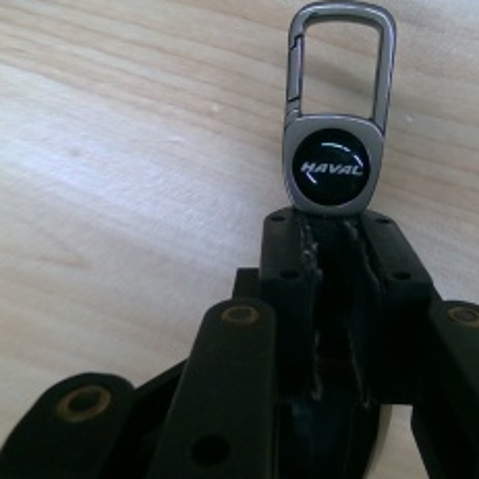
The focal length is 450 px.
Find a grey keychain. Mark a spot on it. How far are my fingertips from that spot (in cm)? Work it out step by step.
Where the fingertips would meet: pixel (325, 256), depth: about 11.2 cm
Grey keychain: pixel (334, 142), depth: about 8.0 cm
Ahead = object depth - fingertip depth = 8.0 - 11.2 = -3.2 cm
Right of the fingertips: about -0.1 cm
Down from the fingertips: about -2.2 cm
Distance = sqrt(ahead^2 + right^2 + down^2) = sqrt((-3.2)^2 + (-0.1)^2 + (-2.2)^2) = 3.9 cm
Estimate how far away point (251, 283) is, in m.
0.090
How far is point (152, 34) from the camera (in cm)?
11.7
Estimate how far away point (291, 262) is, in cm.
8.0
